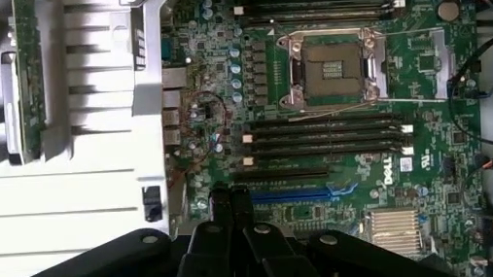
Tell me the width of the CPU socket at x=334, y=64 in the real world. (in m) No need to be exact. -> 0.09
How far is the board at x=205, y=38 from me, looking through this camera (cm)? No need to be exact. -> 36
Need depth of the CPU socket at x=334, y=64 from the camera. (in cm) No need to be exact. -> 36
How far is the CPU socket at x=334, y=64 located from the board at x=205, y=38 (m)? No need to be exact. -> 0.12
